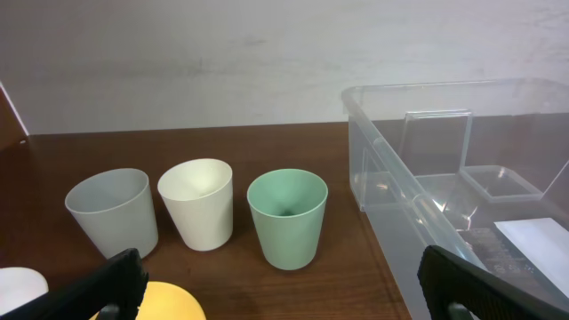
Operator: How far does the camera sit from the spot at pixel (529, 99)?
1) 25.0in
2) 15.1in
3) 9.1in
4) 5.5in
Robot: 2
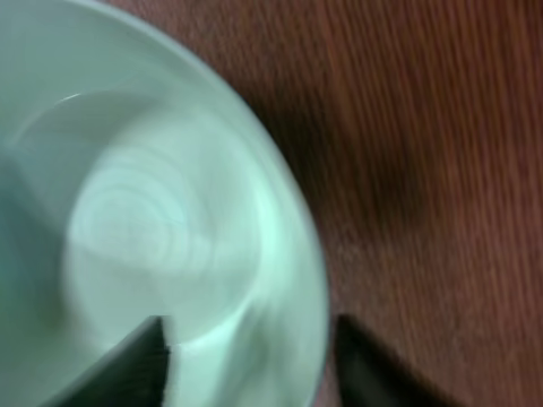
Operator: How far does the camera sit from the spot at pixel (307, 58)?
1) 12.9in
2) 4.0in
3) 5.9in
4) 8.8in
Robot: 2
